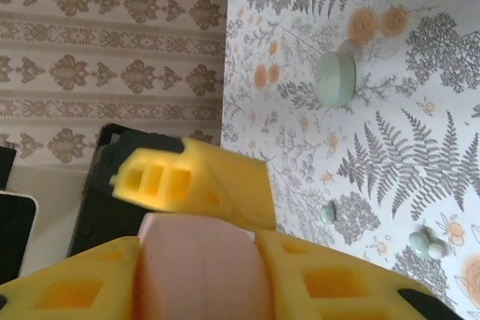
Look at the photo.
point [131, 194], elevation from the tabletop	11 inches
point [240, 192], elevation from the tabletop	10 inches
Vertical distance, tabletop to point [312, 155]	0 inches
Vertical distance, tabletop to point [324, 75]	1 inch
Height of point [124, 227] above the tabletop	10 inches
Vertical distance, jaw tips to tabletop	10 inches
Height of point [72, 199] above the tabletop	11 inches
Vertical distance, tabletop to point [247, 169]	9 inches
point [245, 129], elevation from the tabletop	0 inches
